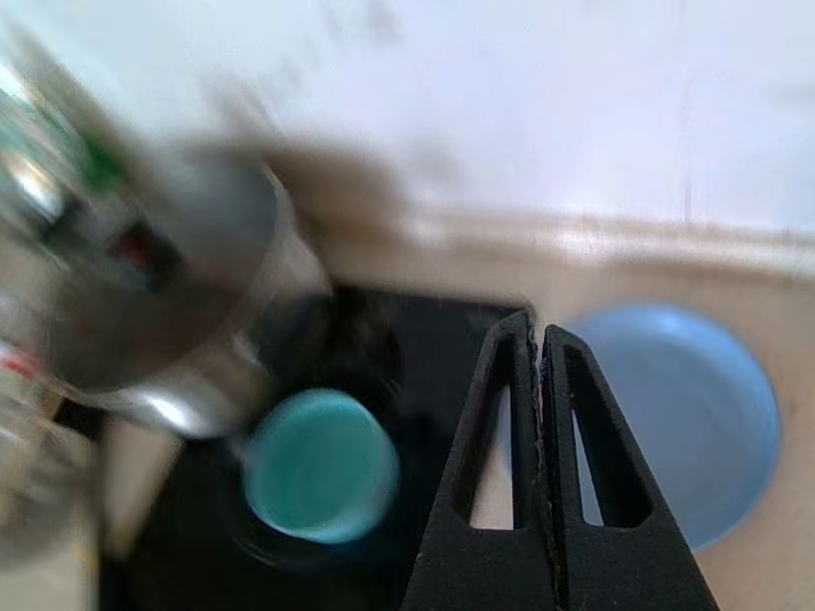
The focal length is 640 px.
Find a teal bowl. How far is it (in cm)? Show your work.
Position in the image: (321, 466)
Opposite edges: (276, 529), (368, 410)
Size in the image = sqrt((368 - 276)**2 + (529 - 410)**2) = 150 px
Physical size ~ 11.4 cm
Depth = focal length * physical size / size in the image = 640 * 11.4 / 150 = 48.6 cm
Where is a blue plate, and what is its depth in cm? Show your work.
Position in the image: (694, 419)
Opposite edges: (640, 305), (753, 505)
Size in the image = sqrt((753 - 640)**2 + (505 - 305)**2) = 230 px
Physical size ~ 17.8 cm
Depth = focal length * physical size / size in the image = 640 * 17.8 / 230 = 49.5 cm
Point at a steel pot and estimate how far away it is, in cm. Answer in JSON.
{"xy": [130, 267], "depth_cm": 55.2}
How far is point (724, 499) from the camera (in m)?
0.435
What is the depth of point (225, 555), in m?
0.532
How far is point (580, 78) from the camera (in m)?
0.423
